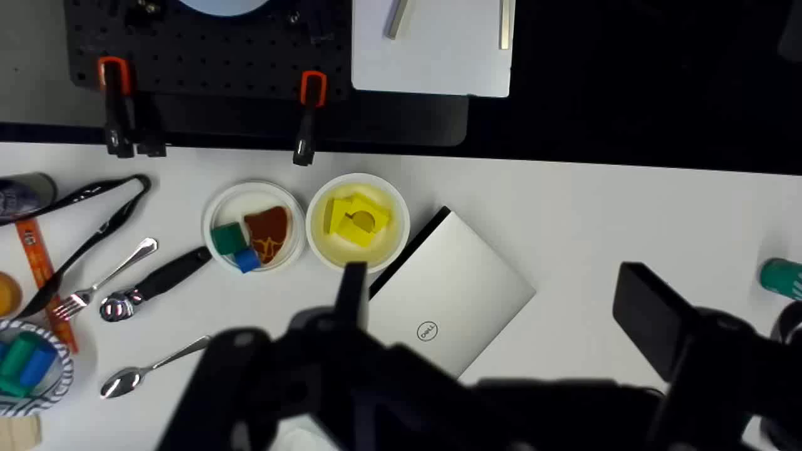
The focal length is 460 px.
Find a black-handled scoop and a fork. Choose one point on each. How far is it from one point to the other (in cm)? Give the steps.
Black-handled scoop: at (118, 305), depth ~ 68.7 cm
Fork: at (76, 301), depth ~ 69.5 cm
Difference in the image plane ~ 6.8 cm
Depth difference = 69.5 - 68.7 = 0.8 cm
Total distance = sqrt(difference in the image plane**2 + depth difference**2) = sqrt(6.8**2 + 0.8**2) = 6.8 cm
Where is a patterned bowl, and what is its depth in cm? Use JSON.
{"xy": [48, 392], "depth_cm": 70.4}
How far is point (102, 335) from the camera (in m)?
0.714
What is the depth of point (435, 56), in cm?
70.7
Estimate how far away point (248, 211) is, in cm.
70.5
